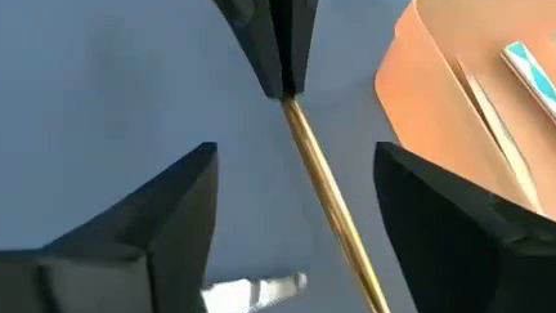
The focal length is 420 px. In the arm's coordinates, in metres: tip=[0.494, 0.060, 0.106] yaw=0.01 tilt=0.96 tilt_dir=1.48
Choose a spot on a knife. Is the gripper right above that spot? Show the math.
Knife: pixel (233, 299)
Going straight down, the gripper lands at: (256, 258)
Offset right in the image ≈ -0.010 m
Offset up in the image ≈ -0.018 m
Image right, in the arm's axes = (cos(yaw), sin(yaw)) = (cos(0.01), sin(0.01)) = (1.000, 0.010)
Image up, in the arm's axes = (-sin(yaw), cos(yaw)) = (-0.010, 1.000)
Move = offset right * image right + offset up * image up = -0.010 * (1.000, 0.010) + (-0.018) * (-0.010, 1.000) = (-0.010, -0.018) m
New position = tip + move = (0.494, 0.060) + (-0.010, -0.018) = (0.484, 0.042) m
Distance to move = sqrt((-0.010)^2 + (-0.018)^2) = 0.021 m
Lined up (within 0.02 m)? 0.021 >= 0.02, so no
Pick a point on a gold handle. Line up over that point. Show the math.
Gold handle: pixel (296, 121)
Going straight down, the gripper lands at: (256, 258)
Offset right in the image ≈ 0.008 m
Offset up in the image ≈ 0.041 m
Image right, in the arm's axes = (cos(yaw), sin(yaw)) = (cos(0.01), sin(0.01)) = (1.000, 0.010)
Image up, in the arm's axes = (-sin(yaw), cos(yaw)) = (-0.010, 1.000)
Move = offset right * image right + offset up * image up = 0.008 * (1.000, 0.010) + 0.041 * (-0.010, 1.000) = (0.008, 0.041) m
New position = tip + move = (0.494, 0.060) + (0.008, 0.041) = (0.502, 0.101) m
Distance to move = sqrt(0.008^2 + 0.041^2) = 0.042 m
Lined up to begin with (within 0.02 m)? 0.042 >= 0.02, so no
